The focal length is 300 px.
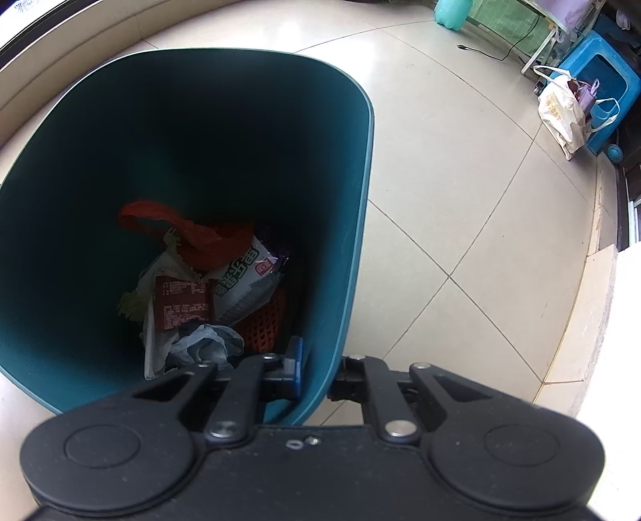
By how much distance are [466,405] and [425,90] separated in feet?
2.518

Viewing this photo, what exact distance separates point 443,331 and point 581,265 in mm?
467

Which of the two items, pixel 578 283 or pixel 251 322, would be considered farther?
pixel 578 283

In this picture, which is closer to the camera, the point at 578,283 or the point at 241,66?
the point at 241,66

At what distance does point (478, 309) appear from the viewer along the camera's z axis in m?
0.445

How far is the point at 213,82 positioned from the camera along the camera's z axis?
159 mm

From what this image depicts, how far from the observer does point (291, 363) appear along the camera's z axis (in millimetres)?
103

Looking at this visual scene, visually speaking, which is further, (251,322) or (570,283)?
(570,283)

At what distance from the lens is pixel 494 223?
50.6 cm

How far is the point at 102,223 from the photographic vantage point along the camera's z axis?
204mm

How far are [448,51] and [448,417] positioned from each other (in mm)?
1107

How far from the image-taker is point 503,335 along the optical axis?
438mm

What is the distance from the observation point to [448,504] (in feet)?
0.114

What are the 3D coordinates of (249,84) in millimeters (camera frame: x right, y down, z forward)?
(-50, -124, 160)

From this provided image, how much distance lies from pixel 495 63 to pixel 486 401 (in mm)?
1265

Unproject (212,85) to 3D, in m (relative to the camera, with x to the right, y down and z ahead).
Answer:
(-0.077, -0.129, 0.161)

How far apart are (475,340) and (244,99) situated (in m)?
0.450

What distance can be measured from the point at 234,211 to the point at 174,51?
0.176 m

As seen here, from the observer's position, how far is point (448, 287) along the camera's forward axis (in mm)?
448

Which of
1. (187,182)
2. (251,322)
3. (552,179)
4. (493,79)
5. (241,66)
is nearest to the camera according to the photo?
(241,66)

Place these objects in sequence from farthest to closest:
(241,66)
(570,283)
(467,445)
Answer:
1. (570,283)
2. (241,66)
3. (467,445)

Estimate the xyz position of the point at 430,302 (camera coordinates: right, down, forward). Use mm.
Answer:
(161, 41, 435)

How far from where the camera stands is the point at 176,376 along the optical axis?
0.080 metres
